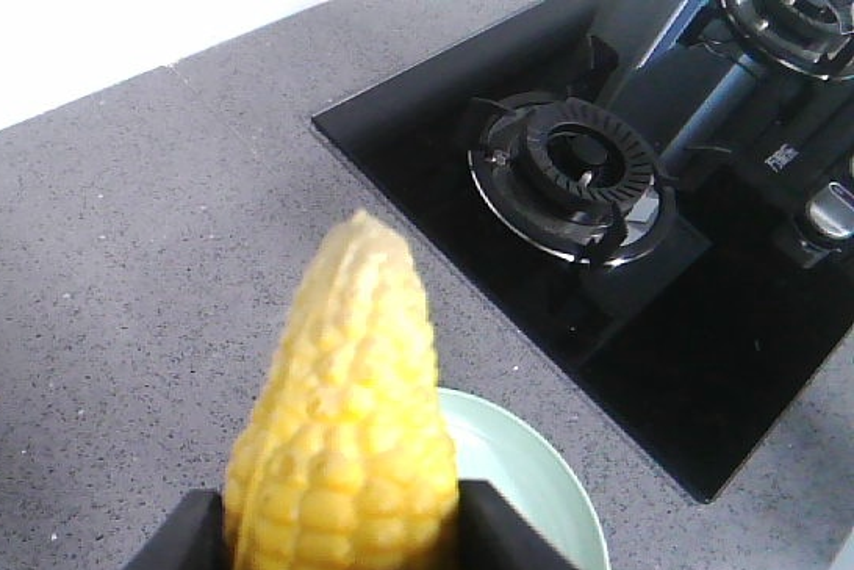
Tell me if the burner at pixel (563,171) would slide into a 10 in opening without touching the sides. Answer: Yes
Of the corn and the green plate, which sits deeper in the scene? Answer: The more distant is the green plate.
Distance, the corn at pixel (341,478) to the green plate at pixel (501,450)? Answer: Just about 15.7 in.
